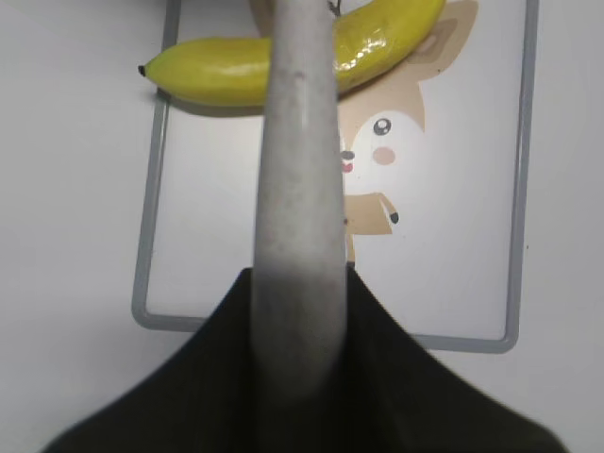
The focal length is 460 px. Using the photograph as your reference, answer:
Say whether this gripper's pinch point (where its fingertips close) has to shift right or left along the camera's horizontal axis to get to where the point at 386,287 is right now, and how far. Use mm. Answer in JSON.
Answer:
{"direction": "right", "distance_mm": 49}

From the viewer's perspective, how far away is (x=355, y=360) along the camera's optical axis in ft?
0.27

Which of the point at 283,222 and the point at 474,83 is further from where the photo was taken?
the point at 474,83

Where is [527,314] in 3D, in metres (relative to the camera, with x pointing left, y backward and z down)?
(-0.131, -0.275, 0.062)

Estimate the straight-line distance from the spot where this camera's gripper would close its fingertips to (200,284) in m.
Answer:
0.15

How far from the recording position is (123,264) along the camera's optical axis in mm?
267

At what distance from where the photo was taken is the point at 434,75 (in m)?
0.28

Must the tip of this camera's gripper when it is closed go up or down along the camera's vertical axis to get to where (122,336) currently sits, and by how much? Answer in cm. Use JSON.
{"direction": "down", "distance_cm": 4.7}

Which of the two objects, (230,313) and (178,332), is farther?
(178,332)

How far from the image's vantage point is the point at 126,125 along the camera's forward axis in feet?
0.89

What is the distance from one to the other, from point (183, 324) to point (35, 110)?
15.0 centimetres

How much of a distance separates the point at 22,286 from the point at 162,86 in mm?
139

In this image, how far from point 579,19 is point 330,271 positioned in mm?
284

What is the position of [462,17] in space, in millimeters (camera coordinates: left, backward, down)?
(-95, -279, -115)

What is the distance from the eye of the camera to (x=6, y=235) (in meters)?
0.27

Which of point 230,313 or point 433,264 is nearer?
point 230,313

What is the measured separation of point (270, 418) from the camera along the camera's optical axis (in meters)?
0.09

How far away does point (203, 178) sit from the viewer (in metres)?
0.27

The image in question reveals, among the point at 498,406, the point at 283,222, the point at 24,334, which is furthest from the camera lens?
the point at 24,334

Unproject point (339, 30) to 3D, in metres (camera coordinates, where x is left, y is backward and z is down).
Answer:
(-0.019, -0.246, -0.094)

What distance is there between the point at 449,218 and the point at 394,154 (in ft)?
0.16

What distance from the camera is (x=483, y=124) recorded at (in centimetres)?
27.7

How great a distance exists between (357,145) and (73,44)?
17.6 cm

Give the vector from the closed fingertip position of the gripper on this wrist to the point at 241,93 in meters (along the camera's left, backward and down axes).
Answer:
(0.032, -0.123, -0.086)

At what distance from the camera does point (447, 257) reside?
0.891ft

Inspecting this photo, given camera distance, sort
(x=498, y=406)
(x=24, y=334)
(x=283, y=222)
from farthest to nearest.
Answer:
(x=24, y=334) > (x=283, y=222) > (x=498, y=406)

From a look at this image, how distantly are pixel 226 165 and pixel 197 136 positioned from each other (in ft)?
0.08
